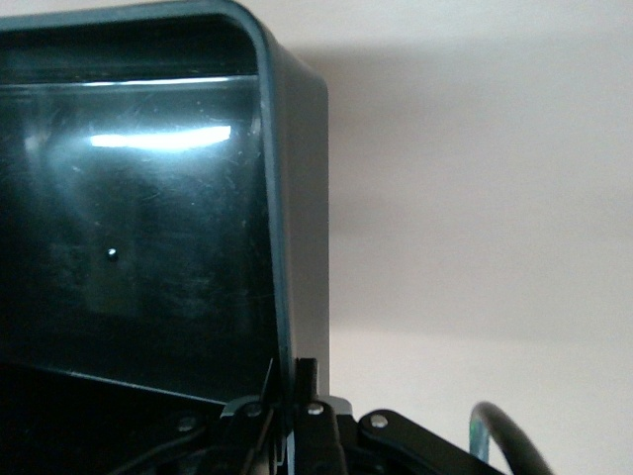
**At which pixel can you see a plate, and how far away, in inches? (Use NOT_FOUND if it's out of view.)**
NOT_FOUND

**How far is the spot at pixel (582, 245) from where the picture was taken?**
I'd estimate 12.6 in.

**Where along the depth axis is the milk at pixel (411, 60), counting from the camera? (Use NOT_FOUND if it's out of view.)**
NOT_FOUND

**For this image, is the box wall at pixel (298, 198) less than 9 in away from the camera? Yes or no? (Use NOT_FOUND if it's out of view.)**
Yes.

